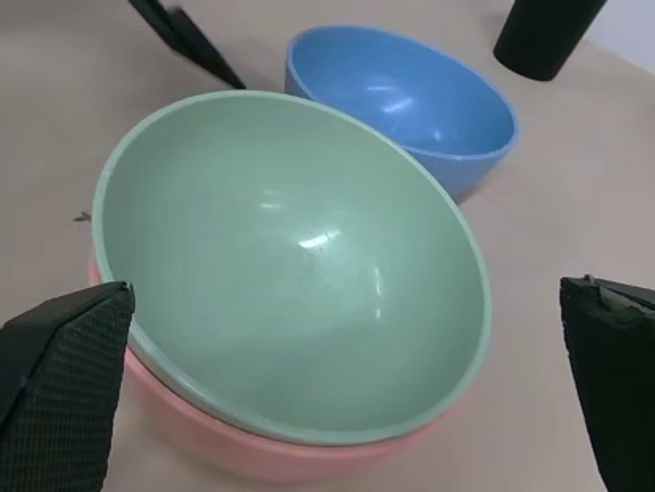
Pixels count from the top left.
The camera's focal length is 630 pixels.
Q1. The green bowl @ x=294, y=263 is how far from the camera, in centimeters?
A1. 26.5 cm

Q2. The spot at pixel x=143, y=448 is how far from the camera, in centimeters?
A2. 21.2 cm

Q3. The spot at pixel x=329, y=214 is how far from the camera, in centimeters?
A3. 27.3 cm

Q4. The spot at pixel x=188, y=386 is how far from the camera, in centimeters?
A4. 15.4 cm

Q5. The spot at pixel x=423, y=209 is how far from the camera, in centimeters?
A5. 25.9 cm

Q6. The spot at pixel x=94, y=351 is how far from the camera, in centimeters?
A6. 8.4 cm

